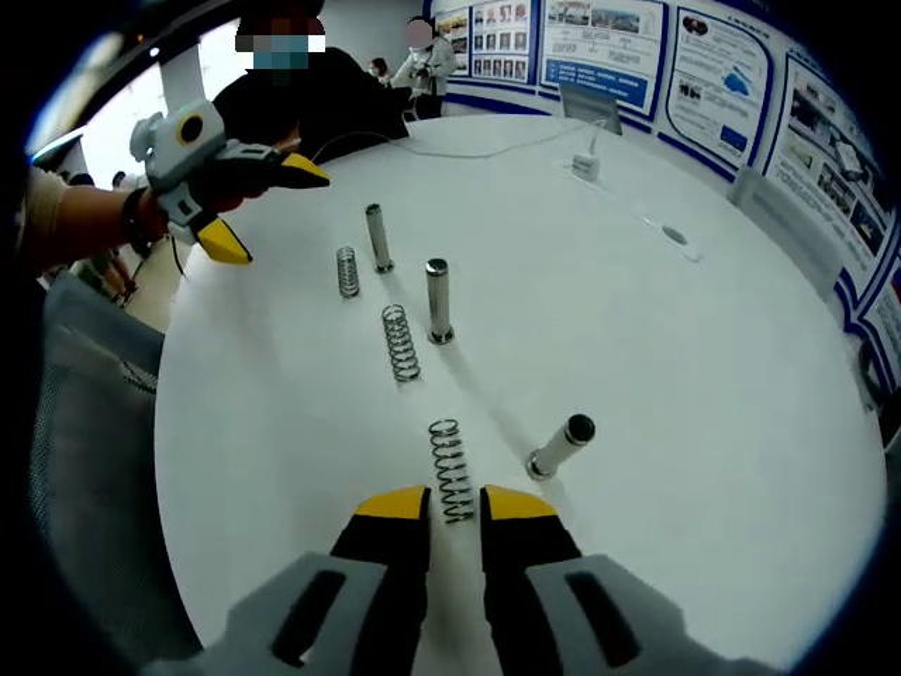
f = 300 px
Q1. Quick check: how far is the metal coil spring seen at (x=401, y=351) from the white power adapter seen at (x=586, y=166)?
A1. approx. 15.2 inches

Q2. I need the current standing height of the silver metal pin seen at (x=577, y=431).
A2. approx. 2.3 inches

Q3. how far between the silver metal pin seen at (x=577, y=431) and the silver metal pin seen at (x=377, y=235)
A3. approx. 7.3 inches

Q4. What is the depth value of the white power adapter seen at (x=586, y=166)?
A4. approx. 13.7 inches

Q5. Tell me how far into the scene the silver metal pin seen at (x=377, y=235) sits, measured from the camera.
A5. approx. 8.0 inches

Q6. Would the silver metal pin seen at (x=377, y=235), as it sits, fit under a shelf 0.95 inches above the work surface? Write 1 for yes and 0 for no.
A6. 0

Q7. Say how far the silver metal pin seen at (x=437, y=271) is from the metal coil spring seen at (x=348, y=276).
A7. approx. 4.3 inches

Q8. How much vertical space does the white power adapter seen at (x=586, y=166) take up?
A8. approx. 1.5 inches

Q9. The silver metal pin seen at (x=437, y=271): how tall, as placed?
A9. approx. 2.3 inches

